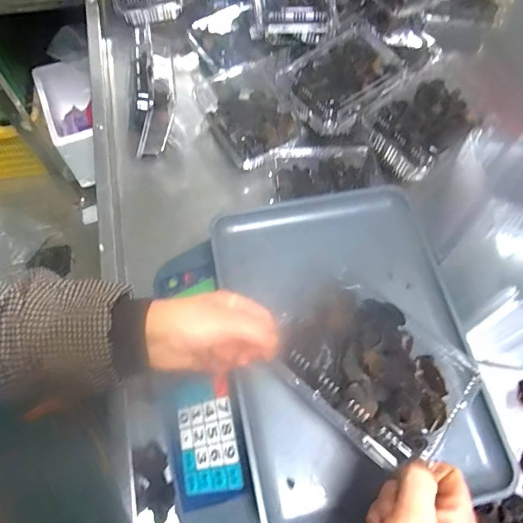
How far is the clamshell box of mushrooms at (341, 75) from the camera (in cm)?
62.8
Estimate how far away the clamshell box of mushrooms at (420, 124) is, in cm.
58.6
